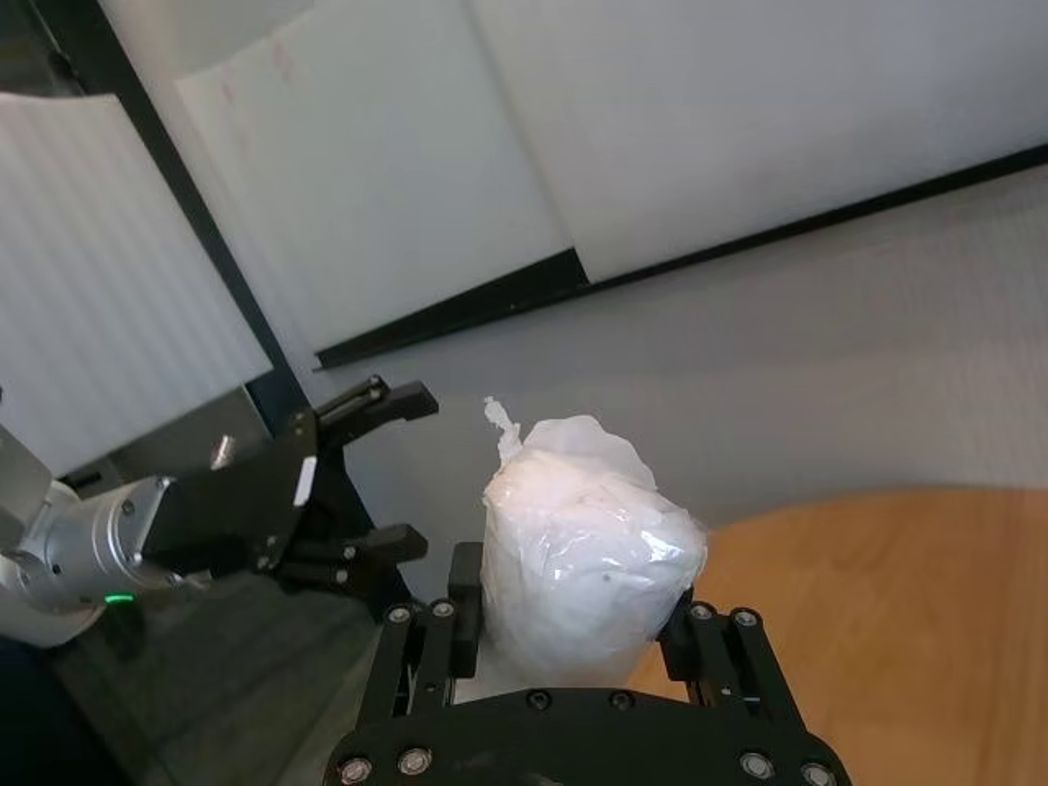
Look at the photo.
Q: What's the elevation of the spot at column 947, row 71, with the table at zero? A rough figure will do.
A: 0.30 metres.
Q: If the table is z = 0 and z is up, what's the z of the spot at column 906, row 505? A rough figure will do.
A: 0.00 metres.
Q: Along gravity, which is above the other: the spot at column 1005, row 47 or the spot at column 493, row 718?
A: The spot at column 1005, row 47.
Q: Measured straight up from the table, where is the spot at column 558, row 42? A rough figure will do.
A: 0.48 metres.
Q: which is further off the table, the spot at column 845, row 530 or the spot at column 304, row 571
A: The spot at column 304, row 571.
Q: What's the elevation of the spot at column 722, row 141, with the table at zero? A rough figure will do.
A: 0.33 metres.
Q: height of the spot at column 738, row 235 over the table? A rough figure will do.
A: 0.25 metres.
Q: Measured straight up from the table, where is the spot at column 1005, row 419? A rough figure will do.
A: 0.05 metres.
